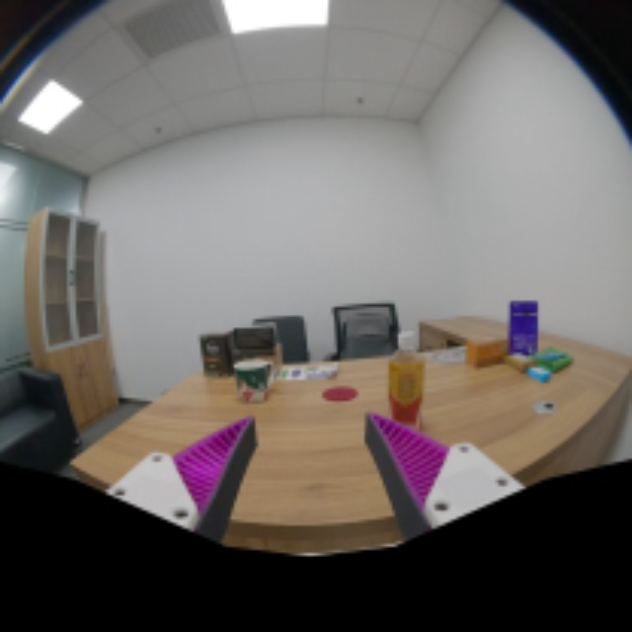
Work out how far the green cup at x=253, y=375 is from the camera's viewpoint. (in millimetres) Roughly 623 mm
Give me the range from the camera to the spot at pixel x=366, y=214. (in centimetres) Roughly 204.6 cm
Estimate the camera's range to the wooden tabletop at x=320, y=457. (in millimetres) Roughly 383 mm
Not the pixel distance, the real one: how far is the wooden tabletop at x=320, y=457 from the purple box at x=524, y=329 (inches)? Roughly 30.6 in
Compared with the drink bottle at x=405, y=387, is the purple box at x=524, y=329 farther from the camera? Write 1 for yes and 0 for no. 1
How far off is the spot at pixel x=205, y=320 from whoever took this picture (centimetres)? Roughly 205.5 cm
